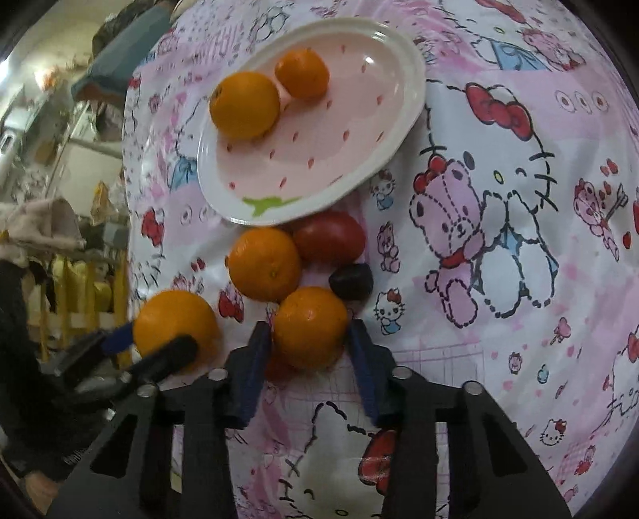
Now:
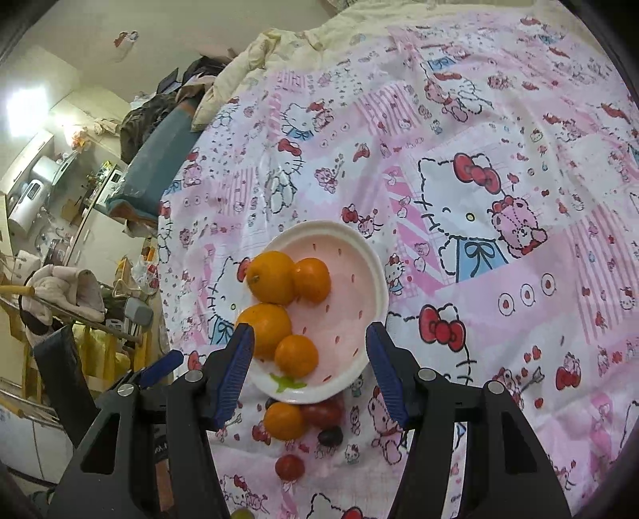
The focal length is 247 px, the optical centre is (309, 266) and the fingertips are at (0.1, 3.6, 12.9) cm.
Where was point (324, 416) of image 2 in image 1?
[335, 242]
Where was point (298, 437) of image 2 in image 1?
[290, 290]
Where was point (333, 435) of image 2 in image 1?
[357, 274]
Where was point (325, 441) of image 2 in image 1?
[339, 288]
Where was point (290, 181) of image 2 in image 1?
[281, 11]
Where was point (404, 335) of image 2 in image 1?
[447, 108]
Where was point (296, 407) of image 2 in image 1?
[284, 232]
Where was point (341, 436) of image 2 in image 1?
[370, 277]
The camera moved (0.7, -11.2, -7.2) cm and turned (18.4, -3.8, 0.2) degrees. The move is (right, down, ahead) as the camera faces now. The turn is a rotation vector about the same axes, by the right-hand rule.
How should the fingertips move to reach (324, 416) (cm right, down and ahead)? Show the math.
In image 1: (335, 242)
Lens distortion: too large to triangulate
Depth by eye ≈ 19.4 cm
Right of the camera ≈ 1.4 cm
Down from the camera ≈ 13.7 cm
From the fingertips = (right, down, depth) - fingertips = (1.4, 13.7, 19.4) - (0.1, 3.6, 12.9) = (1.3, 10.1, 6.5) cm
Between the fingers? no
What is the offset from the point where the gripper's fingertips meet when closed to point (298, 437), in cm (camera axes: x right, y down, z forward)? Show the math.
In image 1: (290, 290)
Lens distortion: too large to triangulate
Depth by eye ≈ 20.3 cm
Right of the camera ≈ -1.2 cm
Down from the camera ≈ 17.2 cm
From the fingertips = (right, down, depth) - fingertips = (-1.2, 17.2, 20.3) - (0.1, 3.6, 12.9) = (-1.3, 13.6, 7.4) cm
Between the fingers? no
